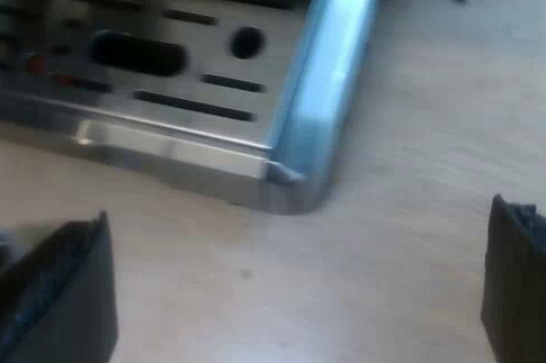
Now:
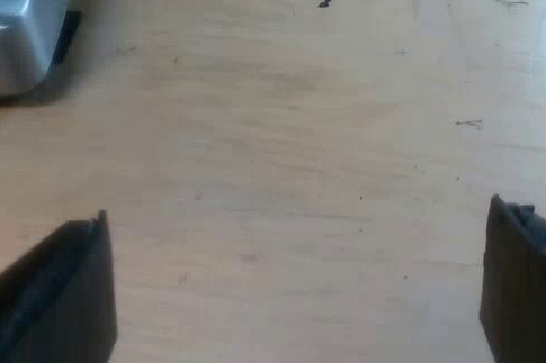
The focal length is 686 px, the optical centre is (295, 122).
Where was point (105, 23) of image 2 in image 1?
[367, 129]
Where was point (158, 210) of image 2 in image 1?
[401, 349]
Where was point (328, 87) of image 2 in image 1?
out of view
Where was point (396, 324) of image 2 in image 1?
out of view
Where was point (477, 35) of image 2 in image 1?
out of view
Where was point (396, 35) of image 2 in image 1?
out of view
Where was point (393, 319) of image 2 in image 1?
out of view
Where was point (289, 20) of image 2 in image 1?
out of view
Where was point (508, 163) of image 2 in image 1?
out of view
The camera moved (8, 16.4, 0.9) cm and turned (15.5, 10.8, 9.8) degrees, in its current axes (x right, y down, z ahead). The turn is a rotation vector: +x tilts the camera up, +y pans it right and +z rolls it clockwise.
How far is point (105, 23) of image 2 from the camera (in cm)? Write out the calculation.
Match in image 1: (367, 129)
Lens distortion: small
Corrected for the turn = (367, 129) rotated by (-15.5, -10.8, -9.8) degrees = (254, 317)
Parallax in y = 317 − 23 = 294 px
Pixels from centre = 317 − 122 = 195 px
Depth = (focal length × move down − pixels from centre × move ahead) ÷ parallax = (686 × 16.4 − 195 × 0.9) ÷ 294 = (11250.4 − 175.5) ÷ 294 = 11074.9 ÷ 294 = 37.7 cm
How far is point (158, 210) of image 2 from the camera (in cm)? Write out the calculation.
Match in image 1: (401, 349)
Lens distortion: small
Corrected for the turn = (401, 349) rotated by (-15.5, -10.8, -9.8) degrees = (335, 560)
Parallax in y = 560 − 210 = 350 px
Pixels from centre = 560 − 122 = 438 px
Depth = (focal length × move down − pixels from centre × move ahead) ÷ parallax = (686 × 16.4 − 438 × 0.9) ÷ 350 = (11250.4 − 394.2) ÷ 350 = 10856.2 ÷ 350 = 31.0 cm
